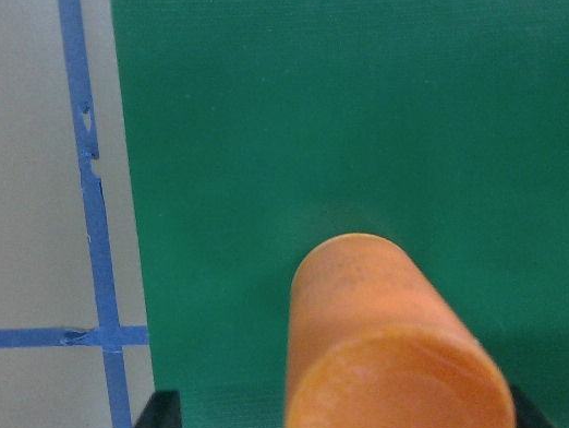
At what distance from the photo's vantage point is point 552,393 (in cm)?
17.4

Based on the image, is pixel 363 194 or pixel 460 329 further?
pixel 363 194

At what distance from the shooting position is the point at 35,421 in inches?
10.42

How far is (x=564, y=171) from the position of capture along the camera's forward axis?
6.29 inches

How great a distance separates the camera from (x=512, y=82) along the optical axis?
0.16 m

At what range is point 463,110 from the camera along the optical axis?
15.8 cm

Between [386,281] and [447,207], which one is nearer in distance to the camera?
[386,281]

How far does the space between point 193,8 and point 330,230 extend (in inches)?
3.20

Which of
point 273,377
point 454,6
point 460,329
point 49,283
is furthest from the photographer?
point 49,283

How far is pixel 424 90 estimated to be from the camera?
0.516ft

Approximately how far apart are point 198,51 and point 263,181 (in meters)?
0.04

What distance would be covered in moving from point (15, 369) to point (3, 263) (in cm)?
5.6

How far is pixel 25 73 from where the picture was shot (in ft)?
0.76

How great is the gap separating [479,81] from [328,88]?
4.7 cm

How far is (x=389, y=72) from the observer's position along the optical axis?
0.514ft

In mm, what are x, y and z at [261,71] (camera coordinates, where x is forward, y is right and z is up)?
(158, -7, 44)

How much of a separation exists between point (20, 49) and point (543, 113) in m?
0.22

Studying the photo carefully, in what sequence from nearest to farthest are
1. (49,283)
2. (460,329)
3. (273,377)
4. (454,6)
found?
1. (460,329)
2. (454,6)
3. (273,377)
4. (49,283)

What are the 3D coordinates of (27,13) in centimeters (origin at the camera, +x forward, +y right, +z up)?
(22.7, -11.4, 8.9)

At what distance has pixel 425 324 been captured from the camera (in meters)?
0.10

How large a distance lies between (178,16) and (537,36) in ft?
0.36

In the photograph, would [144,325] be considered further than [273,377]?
Yes

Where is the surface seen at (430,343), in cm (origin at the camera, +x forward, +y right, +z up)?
(9.9, 2.9, -2.5)
